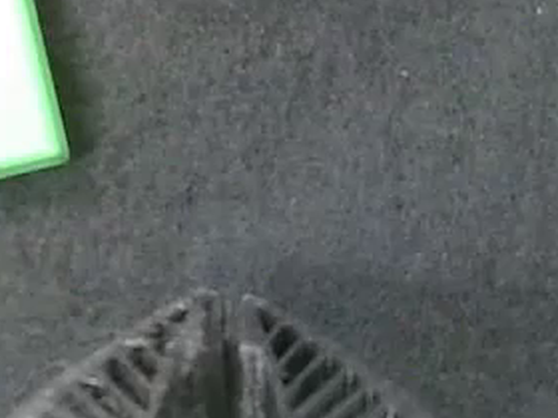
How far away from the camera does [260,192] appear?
13.5 cm

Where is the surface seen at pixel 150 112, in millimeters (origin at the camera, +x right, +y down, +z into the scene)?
(-19, -14, 133)

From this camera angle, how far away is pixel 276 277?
137mm

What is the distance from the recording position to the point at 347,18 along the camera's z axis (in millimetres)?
136

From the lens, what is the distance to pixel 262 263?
0.136 meters

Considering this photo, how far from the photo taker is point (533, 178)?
0.472ft

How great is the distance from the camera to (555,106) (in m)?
0.145

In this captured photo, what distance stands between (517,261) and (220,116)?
2.07 inches

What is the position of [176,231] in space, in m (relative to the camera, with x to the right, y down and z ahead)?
(-0.015, 0.003, 0.134)

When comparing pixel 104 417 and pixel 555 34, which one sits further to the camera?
pixel 555 34

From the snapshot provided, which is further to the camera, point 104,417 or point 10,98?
point 10,98

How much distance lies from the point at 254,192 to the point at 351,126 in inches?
0.72

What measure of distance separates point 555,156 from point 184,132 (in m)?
0.059

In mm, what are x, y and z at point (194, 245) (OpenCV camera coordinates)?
(-13, 5, 134)

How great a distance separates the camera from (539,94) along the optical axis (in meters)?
0.144

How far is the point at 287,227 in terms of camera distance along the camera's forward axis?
136 mm

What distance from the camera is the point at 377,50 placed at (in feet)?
0.449

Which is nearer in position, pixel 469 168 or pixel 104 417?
pixel 104 417

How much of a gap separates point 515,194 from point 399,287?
0.94 inches

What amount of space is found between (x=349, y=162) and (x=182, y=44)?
1.21 inches
